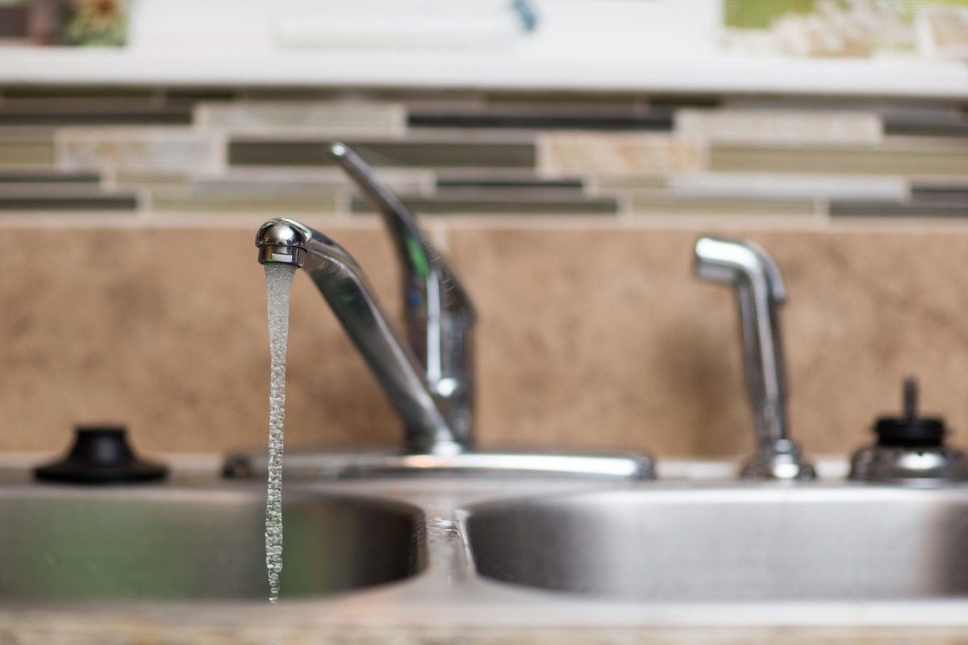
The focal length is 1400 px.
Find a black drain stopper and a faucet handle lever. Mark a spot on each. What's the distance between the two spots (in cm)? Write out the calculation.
Black drain stopper: at (101, 459), depth ≈ 83.8 cm
Faucet handle lever: at (425, 297), depth ≈ 86.3 cm
Difference across the image ≈ 21.6 cm
Depth difference = 86.3 - 83.8 = 2.5 cm
Distance = √(difference across the image² + depth difference²) = √(21.6² + 2.5²) = 21.7 cm
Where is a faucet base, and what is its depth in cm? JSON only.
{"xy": [444, 466], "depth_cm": 84.9}
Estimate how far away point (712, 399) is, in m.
0.957
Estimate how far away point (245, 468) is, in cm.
86.2
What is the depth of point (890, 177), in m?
0.968
